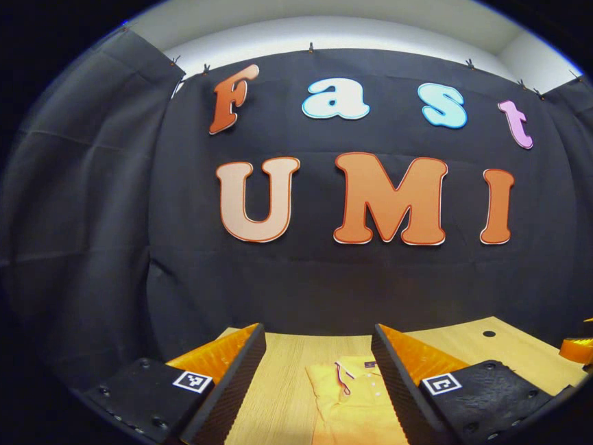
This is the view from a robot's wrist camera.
What's the z-distance of the table at (282,393) from the camera (millimetres)? A rough figure will do. Reply in plain English.
I'd say 385 mm.
Find the distance between the spot at (143,317) and the camera. Report lengths in millimetres. A rough figure will do. Reply in plain English.
Looks like 568 mm.
Figure out whether the spot at (482,182) or the spot at (258,339) is nearer the camera. Reply in plain English.
That would be the spot at (258,339).
Can you tell how far the spot at (344,352) is from the camera (millimetres)? A rough figure will do. Reply in plain English.
The depth is 586 mm.
How far does the table at (282,393) sit from the black cloth wall at (327,284) (millimetres)? A rough figure will do. Reply in plain English.
It comes to 420 mm.
Estimate how far the spot at (344,352) lies from the spot at (258,339) in the physical scene. Report lengths in millimetres. A rough figure will do. Reply in plain English.
Straight line: 635 mm.
From the camera, how far is the black cloth wall at (327,284) (millimetres)? A rough figure will do. Reply in plain English.
691 mm, roughly.
